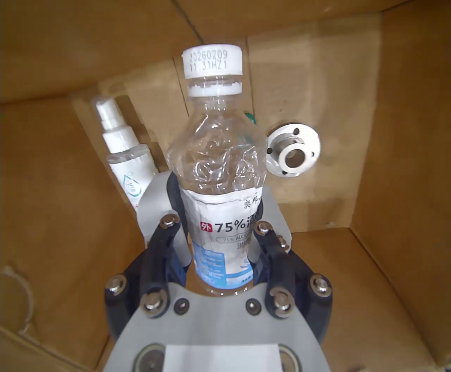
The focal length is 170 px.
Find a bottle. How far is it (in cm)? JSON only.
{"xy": [216, 159], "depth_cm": 8.3}
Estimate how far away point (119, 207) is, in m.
0.20
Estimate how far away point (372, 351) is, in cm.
11.2
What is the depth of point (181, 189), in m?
0.10
